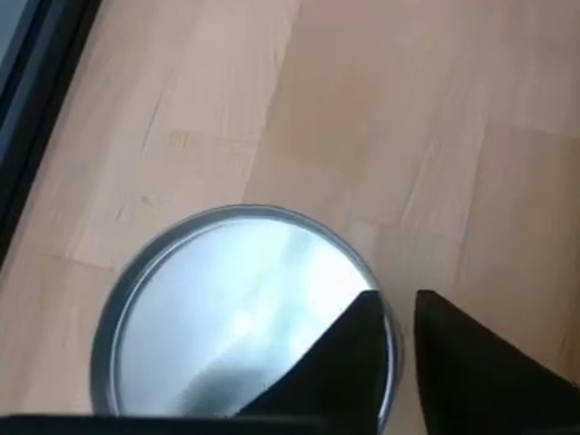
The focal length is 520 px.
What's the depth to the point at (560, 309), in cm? Somewhere near 17.5 cm.
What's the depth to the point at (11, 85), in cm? Somewhere near 24.2 cm.
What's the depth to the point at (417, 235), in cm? Somewhere near 19.5 cm.
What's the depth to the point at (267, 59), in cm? Somewhere near 22.9 cm.
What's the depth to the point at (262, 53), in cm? Somewhere near 23.1 cm.
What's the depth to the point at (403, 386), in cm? Somewhere near 18.4 cm.
